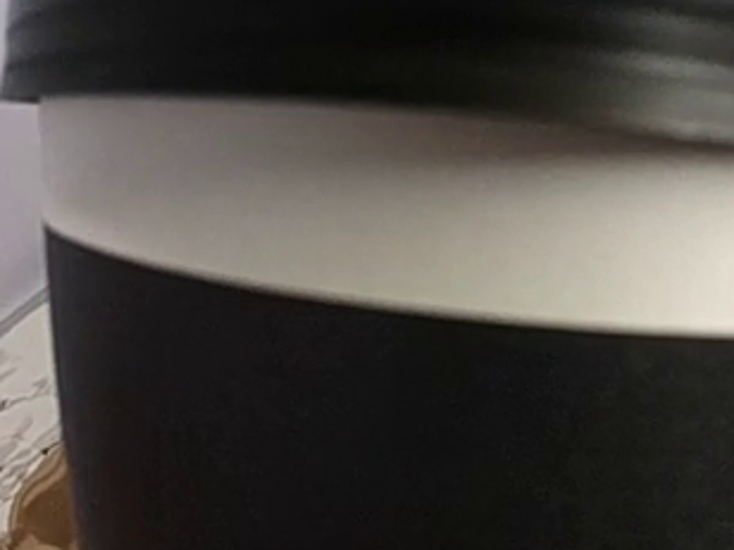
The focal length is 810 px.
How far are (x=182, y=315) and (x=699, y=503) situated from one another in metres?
0.03

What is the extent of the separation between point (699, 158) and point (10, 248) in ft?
2.19

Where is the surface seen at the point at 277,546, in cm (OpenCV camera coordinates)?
(-0.5, 1.6, 4.6)

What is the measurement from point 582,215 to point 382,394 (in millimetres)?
14

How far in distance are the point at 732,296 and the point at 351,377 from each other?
2.0cm

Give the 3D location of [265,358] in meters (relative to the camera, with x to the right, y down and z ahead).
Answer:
(-0.005, 0.005, 0.043)

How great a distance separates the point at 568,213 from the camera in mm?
37

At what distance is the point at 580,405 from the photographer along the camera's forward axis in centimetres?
4.0

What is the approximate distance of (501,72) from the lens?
0.04 metres

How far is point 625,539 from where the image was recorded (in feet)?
0.14

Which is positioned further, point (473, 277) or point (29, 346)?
point (29, 346)

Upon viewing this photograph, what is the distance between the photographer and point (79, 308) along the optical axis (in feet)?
0.17

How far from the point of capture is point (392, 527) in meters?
0.04

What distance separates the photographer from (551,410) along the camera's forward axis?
0.131 ft

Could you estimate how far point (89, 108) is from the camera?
48mm

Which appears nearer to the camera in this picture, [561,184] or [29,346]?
[561,184]

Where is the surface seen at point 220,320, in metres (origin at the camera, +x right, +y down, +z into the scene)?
(-0.008, 0.003, 0.044)

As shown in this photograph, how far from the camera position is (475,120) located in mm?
37
